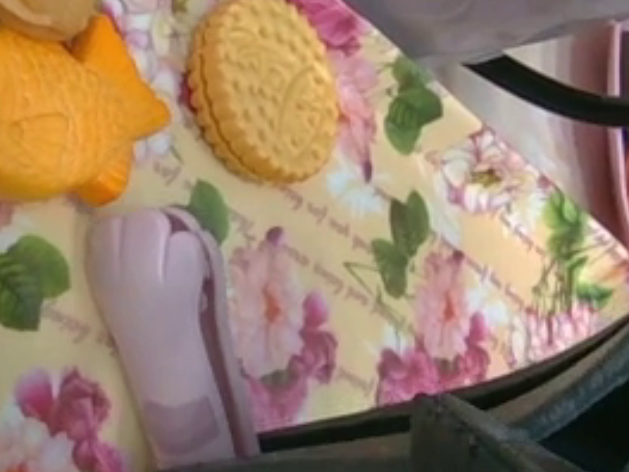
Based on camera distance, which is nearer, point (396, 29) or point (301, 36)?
point (301, 36)

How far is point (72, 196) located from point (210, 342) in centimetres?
4.3

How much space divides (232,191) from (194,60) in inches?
1.31

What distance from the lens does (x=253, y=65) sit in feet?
0.828

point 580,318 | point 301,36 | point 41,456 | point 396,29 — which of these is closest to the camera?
point 41,456

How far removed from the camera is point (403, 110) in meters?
0.313

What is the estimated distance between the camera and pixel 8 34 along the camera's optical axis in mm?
195

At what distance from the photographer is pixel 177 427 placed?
0.218 m

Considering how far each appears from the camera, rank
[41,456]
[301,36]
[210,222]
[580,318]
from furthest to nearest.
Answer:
[580,318] > [301,36] > [210,222] > [41,456]

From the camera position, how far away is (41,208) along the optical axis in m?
0.210

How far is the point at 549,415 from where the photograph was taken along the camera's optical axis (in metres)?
0.150

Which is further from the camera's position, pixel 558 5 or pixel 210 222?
pixel 558 5

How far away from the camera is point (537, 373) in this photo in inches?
7.48

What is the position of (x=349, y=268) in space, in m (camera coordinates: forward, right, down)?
(0.286, 0.008, 0.009)

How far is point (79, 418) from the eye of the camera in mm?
210

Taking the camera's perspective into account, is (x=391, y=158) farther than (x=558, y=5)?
Yes

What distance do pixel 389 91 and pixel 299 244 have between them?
0.061m

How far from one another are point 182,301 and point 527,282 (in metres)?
0.176

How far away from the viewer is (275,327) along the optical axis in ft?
0.854

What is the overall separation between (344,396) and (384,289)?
3.7 centimetres

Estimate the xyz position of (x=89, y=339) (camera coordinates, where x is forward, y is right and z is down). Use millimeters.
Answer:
(214, -48, 22)

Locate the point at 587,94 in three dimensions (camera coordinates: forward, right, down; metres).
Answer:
(0.327, 0.078, -0.041)

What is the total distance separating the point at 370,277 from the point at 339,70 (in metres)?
0.058
